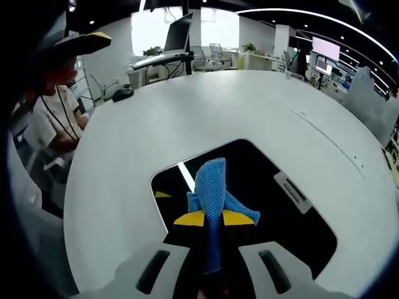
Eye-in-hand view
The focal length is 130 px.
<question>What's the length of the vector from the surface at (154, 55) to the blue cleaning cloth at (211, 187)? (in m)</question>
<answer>2.832 meters</answer>
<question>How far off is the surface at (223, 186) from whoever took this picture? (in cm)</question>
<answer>11.4 centimeters</answer>
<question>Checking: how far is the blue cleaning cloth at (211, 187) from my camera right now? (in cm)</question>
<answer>11.1 centimeters</answer>
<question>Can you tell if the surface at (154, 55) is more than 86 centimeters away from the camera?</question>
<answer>Yes</answer>
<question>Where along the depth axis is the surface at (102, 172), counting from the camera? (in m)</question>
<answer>0.169 meters</answer>
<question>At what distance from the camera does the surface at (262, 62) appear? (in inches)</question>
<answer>115.5 inches</answer>
